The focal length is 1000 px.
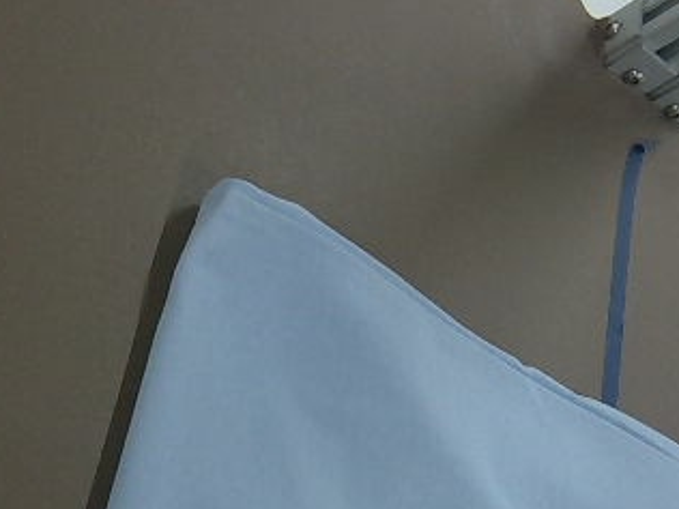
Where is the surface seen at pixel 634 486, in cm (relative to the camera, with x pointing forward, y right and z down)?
(42.4, 12.5, 9.8)

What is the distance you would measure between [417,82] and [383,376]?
13.5cm

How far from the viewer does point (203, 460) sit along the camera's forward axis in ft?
0.993

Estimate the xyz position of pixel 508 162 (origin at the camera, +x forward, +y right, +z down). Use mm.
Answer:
(446, 73, -40)

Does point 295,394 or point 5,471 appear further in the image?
point 295,394

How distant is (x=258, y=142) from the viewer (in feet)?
1.192

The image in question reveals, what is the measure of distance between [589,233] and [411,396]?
0.146 m

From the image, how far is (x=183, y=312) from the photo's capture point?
314 millimetres

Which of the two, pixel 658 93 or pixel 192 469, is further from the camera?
pixel 658 93

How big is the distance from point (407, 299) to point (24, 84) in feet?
0.516

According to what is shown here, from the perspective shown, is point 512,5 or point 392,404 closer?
point 392,404

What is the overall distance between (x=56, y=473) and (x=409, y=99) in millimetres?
220

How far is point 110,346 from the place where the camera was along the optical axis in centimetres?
30.0

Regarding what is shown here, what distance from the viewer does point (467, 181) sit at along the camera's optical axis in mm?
425

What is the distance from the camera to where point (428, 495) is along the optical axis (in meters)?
0.354

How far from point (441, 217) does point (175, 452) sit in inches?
6.34

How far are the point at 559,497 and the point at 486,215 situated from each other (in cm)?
11.9

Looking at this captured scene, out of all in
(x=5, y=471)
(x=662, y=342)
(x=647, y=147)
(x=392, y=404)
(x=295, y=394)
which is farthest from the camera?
(x=647, y=147)

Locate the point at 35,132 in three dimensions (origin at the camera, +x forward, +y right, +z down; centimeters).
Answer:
(30.9, -9.4, -3.8)

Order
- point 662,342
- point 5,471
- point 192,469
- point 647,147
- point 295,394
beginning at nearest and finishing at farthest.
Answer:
point 5,471 → point 192,469 → point 295,394 → point 662,342 → point 647,147

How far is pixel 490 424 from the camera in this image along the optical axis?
0.384m

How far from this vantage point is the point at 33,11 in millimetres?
323

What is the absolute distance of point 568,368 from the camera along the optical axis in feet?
1.393
